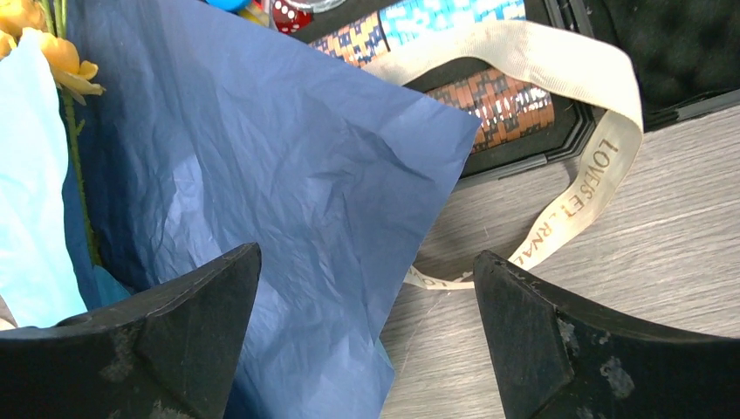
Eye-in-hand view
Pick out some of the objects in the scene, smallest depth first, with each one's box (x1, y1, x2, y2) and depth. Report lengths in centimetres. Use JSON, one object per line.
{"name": "cream ribbon", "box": [363, 20, 643, 290], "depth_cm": 16.4}
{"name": "black plastic case", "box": [293, 0, 740, 187], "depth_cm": 19.0}
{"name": "yellow artificial flower", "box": [23, 28, 105, 105], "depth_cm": 29.0}
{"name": "light blue paper", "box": [0, 35, 86, 327], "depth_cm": 32.4}
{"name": "blue wrapping paper", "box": [68, 0, 480, 419], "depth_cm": 32.8}

